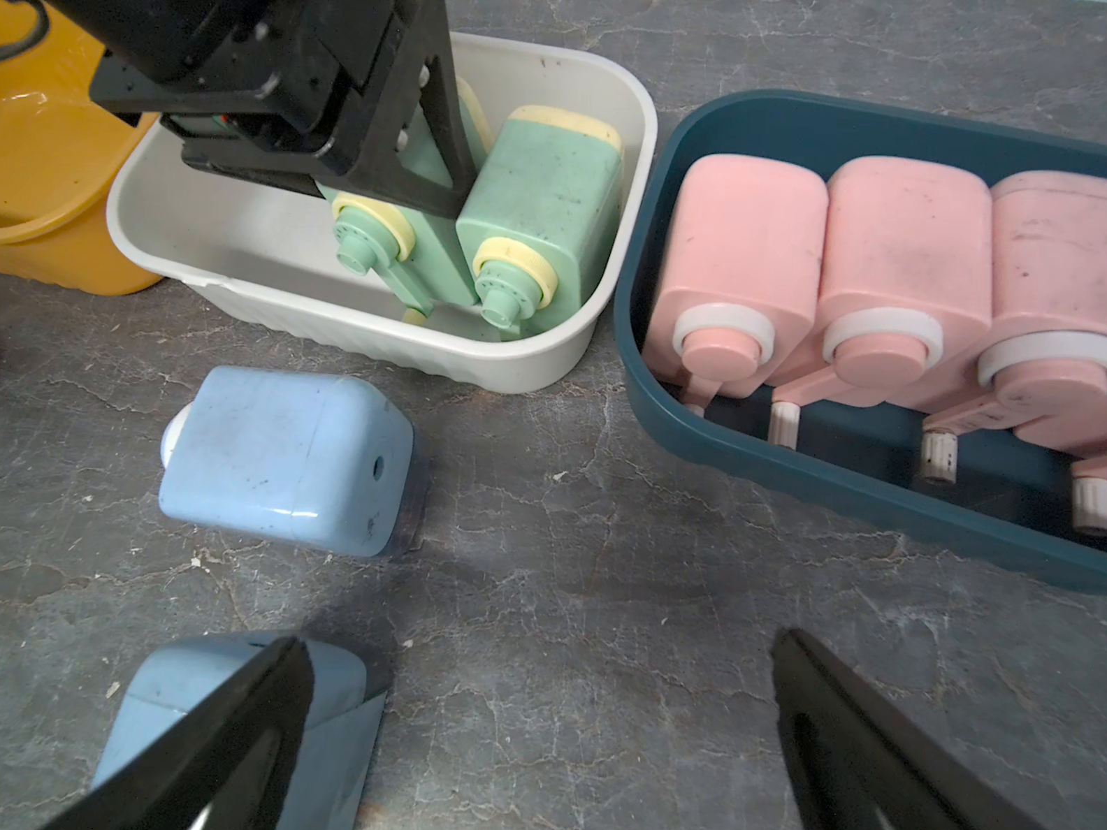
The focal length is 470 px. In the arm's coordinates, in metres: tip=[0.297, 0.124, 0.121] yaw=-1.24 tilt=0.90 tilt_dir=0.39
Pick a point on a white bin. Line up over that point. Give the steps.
White bin: pixel (235, 237)
Where the gripper would land: (555, 657)
Offset right in the image ≈ -0.196 m
Offset up in the image ≈ 0.213 m
Image right, in the arm's axes = (cos(yaw), sin(yaw)) = (cos(-1.24), sin(-1.24)) = (0.325, -0.946)
Image up, in the arm's axes = (-sin(yaw), cos(yaw)) = (0.946, 0.325)
Move = offset right × image right + offset up × image up = -0.196 × (0.325, -0.946) + 0.213 × (0.946, 0.325) = (0.138, 0.255) m
Target = tip + move = (0.297, 0.124) + (0.138, 0.255) = (0.435, 0.379) m
Length of the move = √(0.138² + 0.255²) = 0.290 m
Already lined up (within 0.02 m)? 0.290 ≥ 0.02, so no
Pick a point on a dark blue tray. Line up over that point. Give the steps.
Dark blue tray: pixel (846, 132)
Where the gripper would land: (555, 657)
Offset right in the image ≈ 0.138 m
Offset up in the image ≈ 0.206 m
Image right, in the arm's axes = (cos(yaw), sin(yaw)) = (cos(-1.24), sin(-1.24)) = (0.325, -0.946)
Image up, in the arm's axes = (-sin(yaw), cos(yaw)) = (0.946, 0.325)
Move = offset right × image right + offset up × image up = 0.138 × (0.325, -0.946) + 0.206 × (0.946, 0.325) = (0.240, -0.064) m
Target = tip + move = (0.297, 0.124) + (0.240, -0.064) = (0.537, 0.060) m
Length of the move = √(0.240² + (-0.064)²) = 0.248 m
Already lined up (within 0.02 m)? 0.248 ≥ 0.02, so no
